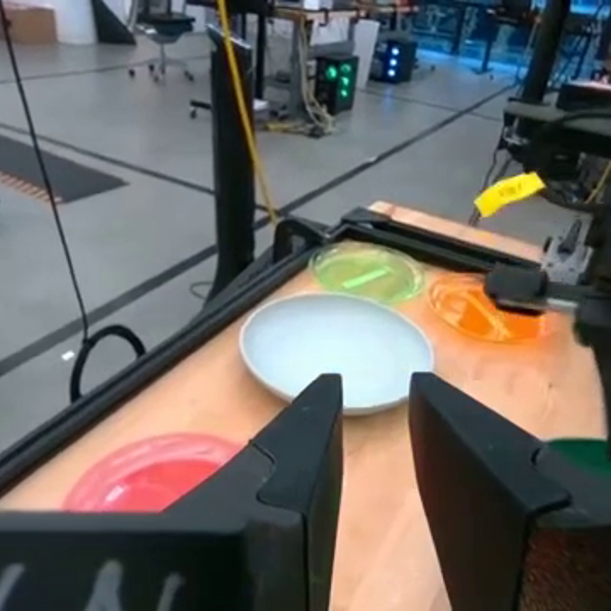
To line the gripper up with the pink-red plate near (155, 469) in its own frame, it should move 14.3 cm to the left and 20.8 cm down.
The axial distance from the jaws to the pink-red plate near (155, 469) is 26.4 cm.
